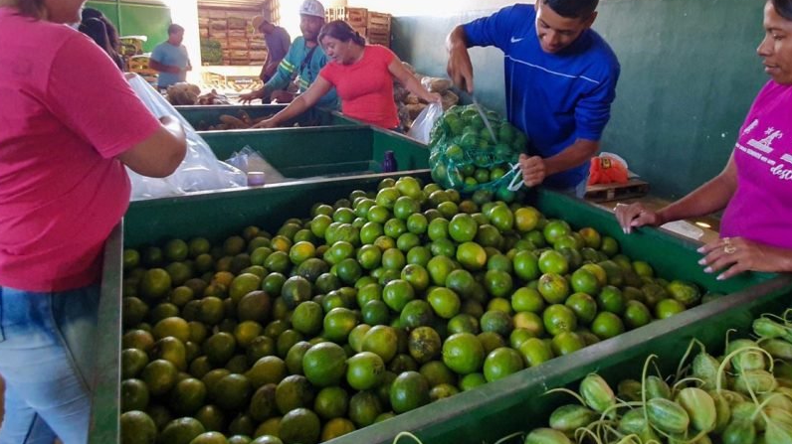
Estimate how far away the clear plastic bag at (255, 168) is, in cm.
313.5
